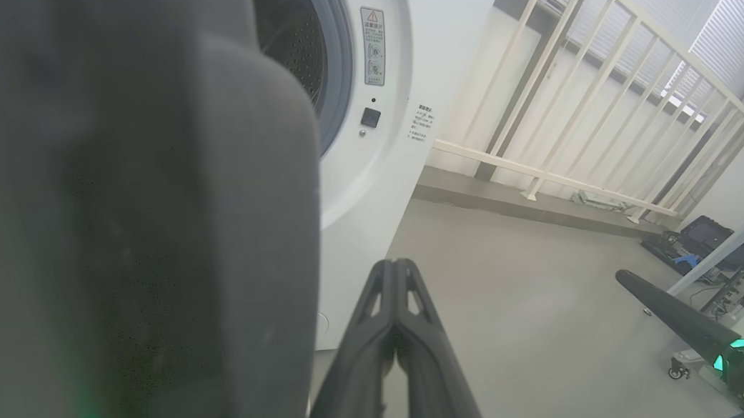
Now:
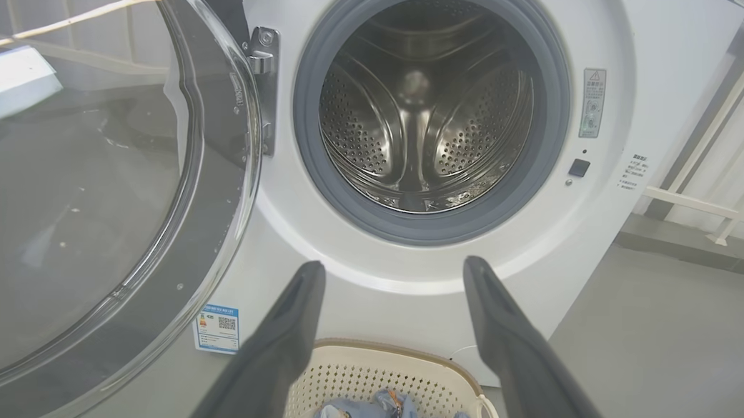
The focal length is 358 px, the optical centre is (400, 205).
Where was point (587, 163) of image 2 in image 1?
[377, 113]
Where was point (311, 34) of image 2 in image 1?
out of view
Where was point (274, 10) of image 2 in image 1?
out of view
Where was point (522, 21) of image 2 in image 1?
out of view
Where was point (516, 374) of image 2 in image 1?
on the gripper
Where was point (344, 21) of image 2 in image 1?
out of view
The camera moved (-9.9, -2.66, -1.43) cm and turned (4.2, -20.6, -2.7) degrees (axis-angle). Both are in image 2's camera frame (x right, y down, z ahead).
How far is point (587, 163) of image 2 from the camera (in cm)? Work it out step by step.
In image 1: (377, 113)
Lens distortion: small
Without the rotation = (377, 113) rotated by (-4.2, 20.6, 2.7) degrees = (512, 139)
Parallax in x = 512 - 587 = -75 px
Pixels from centre = 512 - 400 = 112 px
Depth = (focal length * move right - pixels from centre * move ahead) / parallax = (358 * (-9.9) - 112 * (-1.43)) / (-75) = (-3544.2 - (-160.16)) / (-75) = -3384.04 / (-75) = 45.1 cm
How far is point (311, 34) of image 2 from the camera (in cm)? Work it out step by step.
In image 1: out of view, so can't triangulate
Depth by eye ≈ 36.3 cm
